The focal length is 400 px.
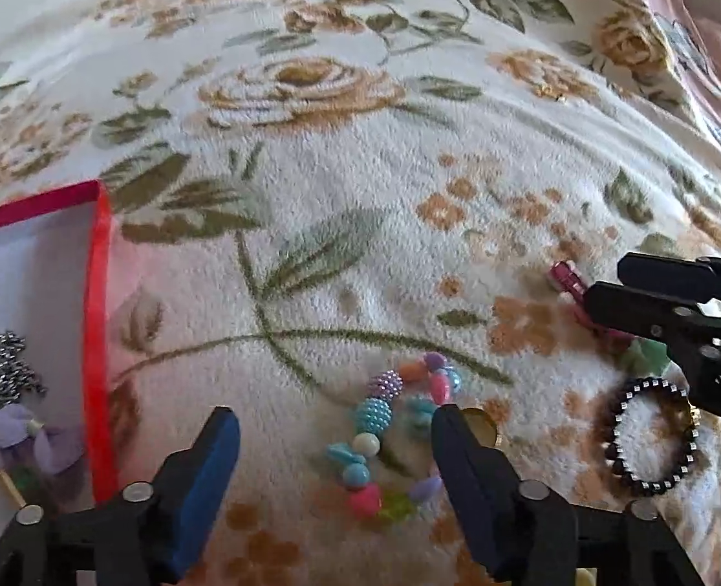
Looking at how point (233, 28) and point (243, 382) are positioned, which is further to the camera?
point (233, 28)

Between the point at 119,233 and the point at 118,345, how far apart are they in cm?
7.3

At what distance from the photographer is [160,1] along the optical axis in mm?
314

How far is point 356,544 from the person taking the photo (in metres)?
0.119

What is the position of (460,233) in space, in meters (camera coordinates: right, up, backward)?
(0.053, 0.032, -0.206)

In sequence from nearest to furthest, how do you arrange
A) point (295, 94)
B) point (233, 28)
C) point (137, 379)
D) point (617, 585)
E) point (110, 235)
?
1. point (617, 585)
2. point (137, 379)
3. point (110, 235)
4. point (295, 94)
5. point (233, 28)

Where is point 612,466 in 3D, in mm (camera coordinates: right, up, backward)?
(111, -73, -136)

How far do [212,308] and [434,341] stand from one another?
0.100 m

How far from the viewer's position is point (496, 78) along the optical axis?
1.042 ft

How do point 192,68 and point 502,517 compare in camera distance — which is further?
point 192,68

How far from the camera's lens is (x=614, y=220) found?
0.746 ft

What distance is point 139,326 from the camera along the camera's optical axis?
6.39 inches

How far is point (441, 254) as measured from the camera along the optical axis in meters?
0.197

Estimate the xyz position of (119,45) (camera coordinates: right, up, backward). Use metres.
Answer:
(-0.238, 0.257, -0.292)

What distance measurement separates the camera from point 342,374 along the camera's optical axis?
158 mm

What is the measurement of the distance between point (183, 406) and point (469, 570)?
12.7 cm

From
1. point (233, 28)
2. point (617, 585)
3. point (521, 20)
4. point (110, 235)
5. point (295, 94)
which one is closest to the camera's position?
point (617, 585)

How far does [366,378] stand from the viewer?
15.8 cm

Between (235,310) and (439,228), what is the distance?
0.112 m

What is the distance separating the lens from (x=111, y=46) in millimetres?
290

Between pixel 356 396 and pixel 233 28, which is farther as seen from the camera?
pixel 233 28

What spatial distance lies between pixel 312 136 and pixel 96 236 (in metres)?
0.141

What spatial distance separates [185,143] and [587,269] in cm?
25.7
